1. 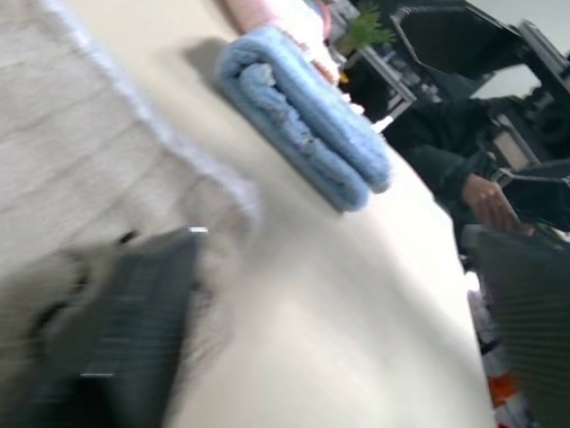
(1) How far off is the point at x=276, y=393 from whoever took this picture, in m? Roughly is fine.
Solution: about 0.15 m
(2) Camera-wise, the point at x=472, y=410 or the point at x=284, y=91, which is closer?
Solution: the point at x=472, y=410
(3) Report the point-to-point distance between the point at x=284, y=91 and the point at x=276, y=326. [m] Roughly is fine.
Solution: about 0.20 m
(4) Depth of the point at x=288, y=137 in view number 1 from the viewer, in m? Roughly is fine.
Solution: about 0.32 m
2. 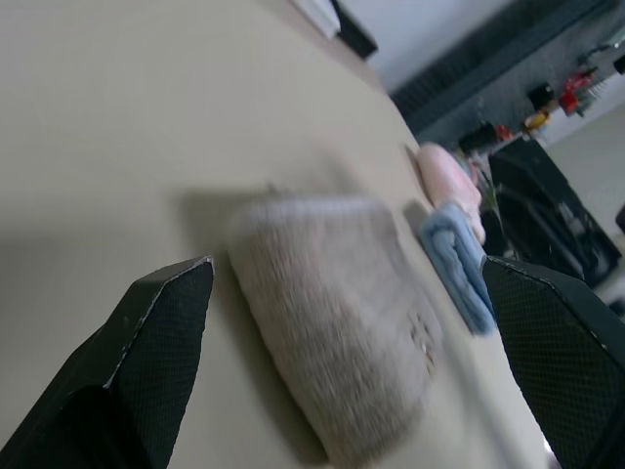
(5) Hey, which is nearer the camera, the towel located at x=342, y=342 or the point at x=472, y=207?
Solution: the towel located at x=342, y=342
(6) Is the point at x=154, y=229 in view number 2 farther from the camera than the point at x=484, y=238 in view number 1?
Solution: yes
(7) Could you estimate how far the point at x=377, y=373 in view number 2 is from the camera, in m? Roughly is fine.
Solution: about 0.15 m
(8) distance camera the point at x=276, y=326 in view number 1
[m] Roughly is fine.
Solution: about 0.18 m
